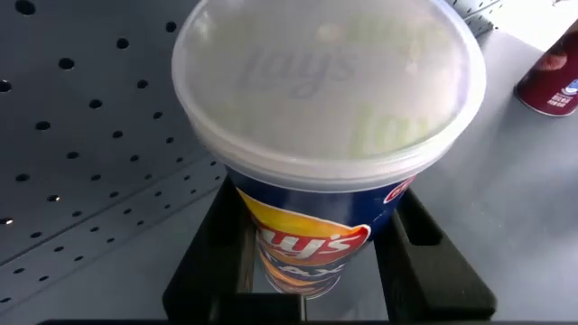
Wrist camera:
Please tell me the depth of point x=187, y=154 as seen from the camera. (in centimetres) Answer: 24.4 centimetres
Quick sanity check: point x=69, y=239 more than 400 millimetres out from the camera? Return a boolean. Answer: false
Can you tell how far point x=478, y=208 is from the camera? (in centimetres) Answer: 27.6 centimetres
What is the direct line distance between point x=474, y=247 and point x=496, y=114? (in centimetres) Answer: 18.5 centimetres
